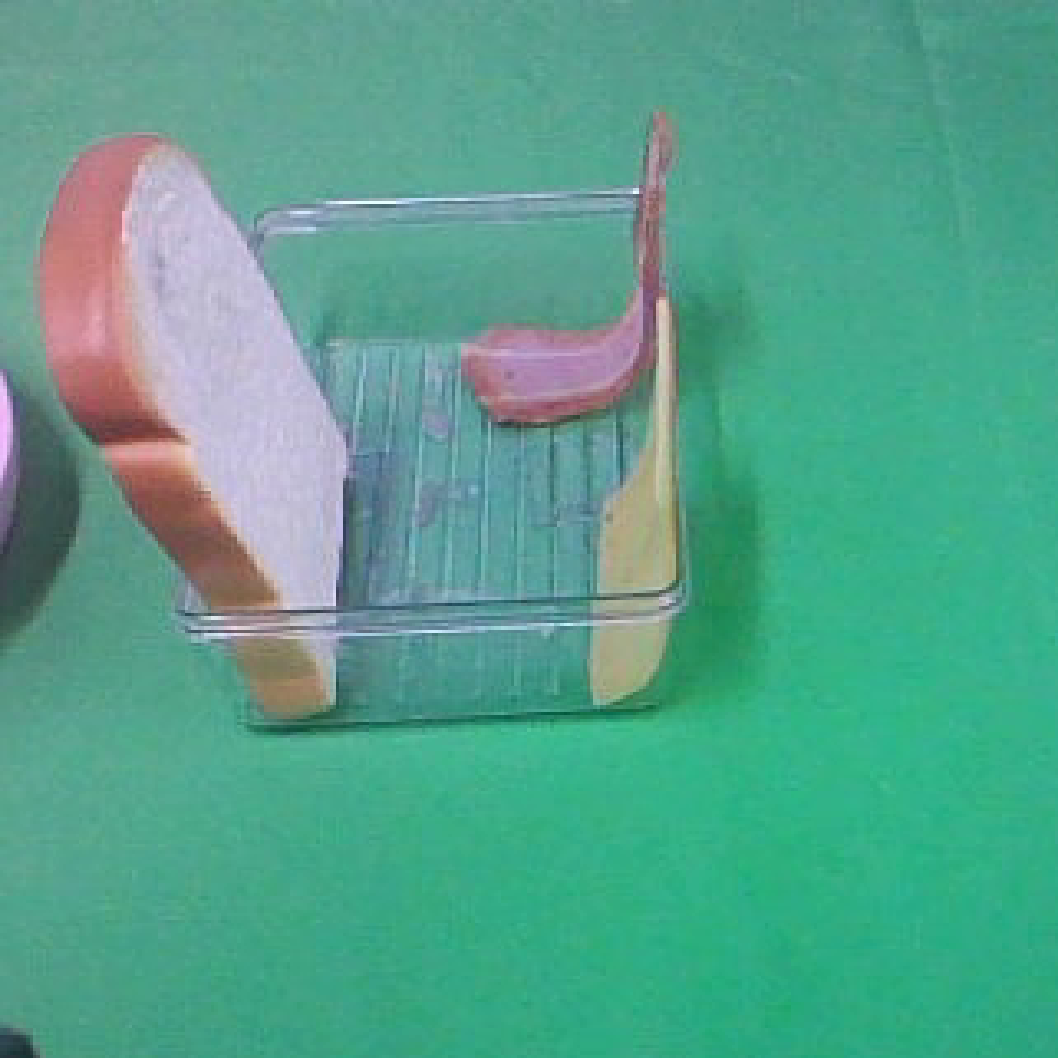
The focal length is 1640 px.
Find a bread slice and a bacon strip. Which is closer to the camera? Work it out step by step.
Bread slice: pixel (176, 364), depth ≈ 39.1 cm
Bacon strip: pixel (529, 370), depth ≈ 54.1 cm
Compare the depths: 39.1 < 54.1
Answer: bread slice
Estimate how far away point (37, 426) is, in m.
0.541
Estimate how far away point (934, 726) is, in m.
0.453
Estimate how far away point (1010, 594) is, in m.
0.485
